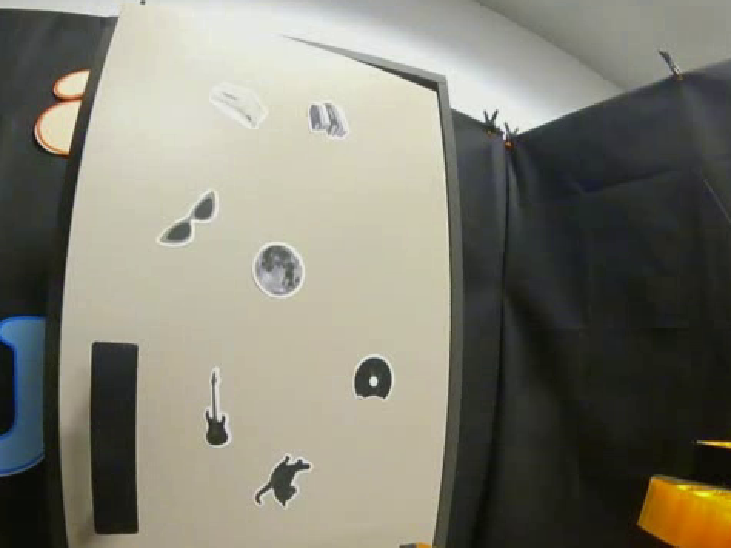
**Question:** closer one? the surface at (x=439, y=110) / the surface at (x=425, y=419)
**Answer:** The surface at (x=425, y=419)

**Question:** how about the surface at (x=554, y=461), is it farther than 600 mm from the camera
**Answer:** Yes

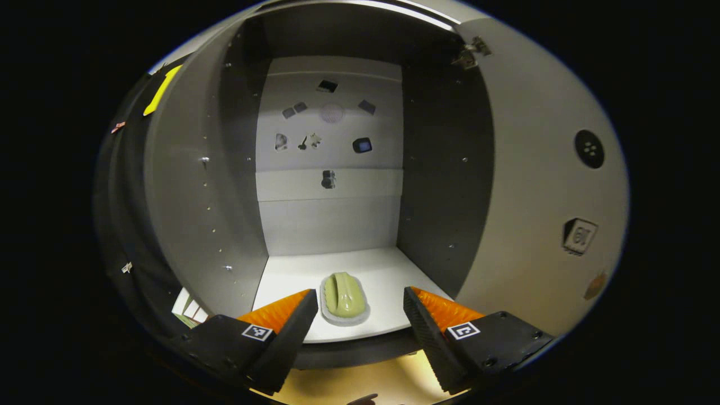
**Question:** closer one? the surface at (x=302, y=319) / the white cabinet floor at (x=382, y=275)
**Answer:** The surface at (x=302, y=319)

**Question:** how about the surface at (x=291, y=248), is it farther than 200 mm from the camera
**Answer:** Yes

